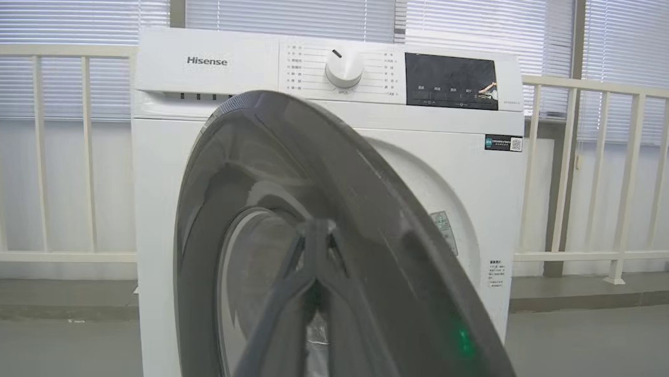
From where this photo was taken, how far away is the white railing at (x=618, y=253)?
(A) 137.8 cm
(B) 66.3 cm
A
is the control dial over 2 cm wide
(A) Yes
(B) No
A
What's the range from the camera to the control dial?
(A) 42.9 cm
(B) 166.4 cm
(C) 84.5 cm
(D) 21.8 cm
A
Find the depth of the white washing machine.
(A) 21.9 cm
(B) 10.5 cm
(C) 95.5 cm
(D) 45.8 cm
D
